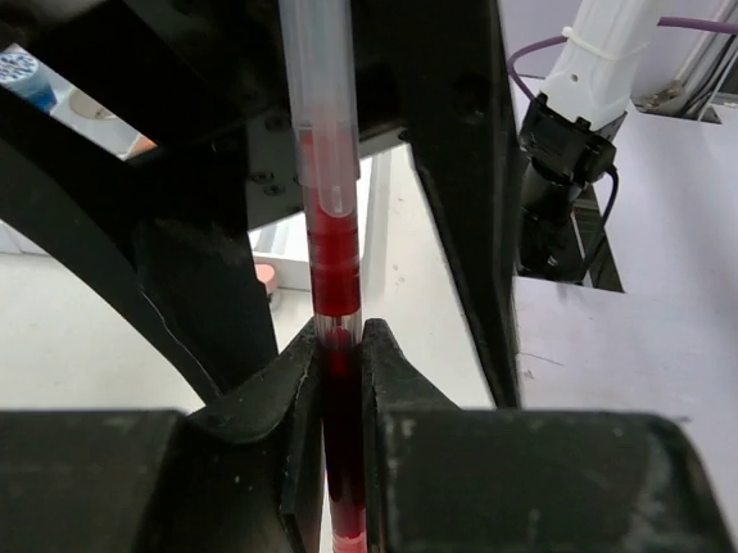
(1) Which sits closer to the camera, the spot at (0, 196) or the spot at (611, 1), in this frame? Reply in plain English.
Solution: Looks like the spot at (0, 196).
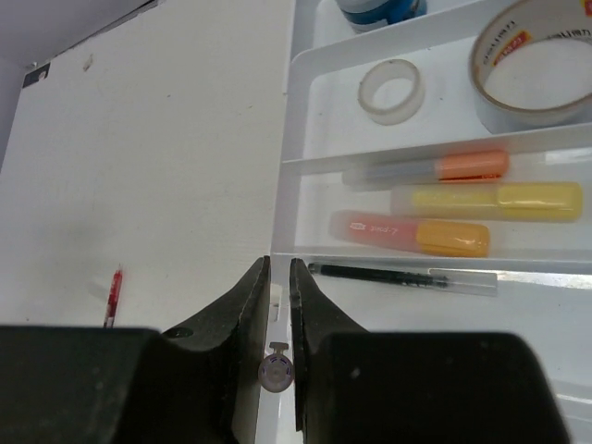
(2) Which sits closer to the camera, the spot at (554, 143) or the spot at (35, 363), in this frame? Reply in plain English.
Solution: Looks like the spot at (35, 363).
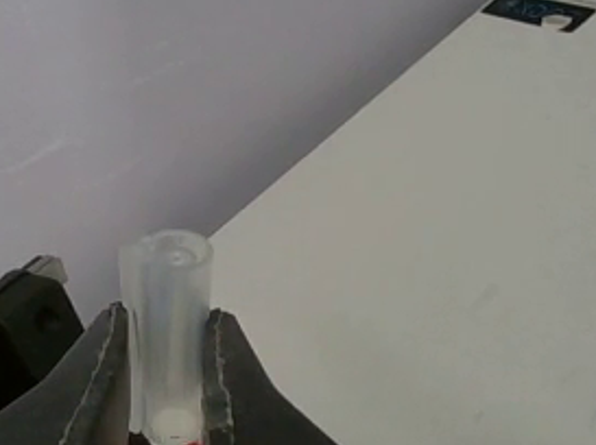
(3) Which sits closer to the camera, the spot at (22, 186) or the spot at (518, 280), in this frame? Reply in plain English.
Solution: Looks like the spot at (518, 280).
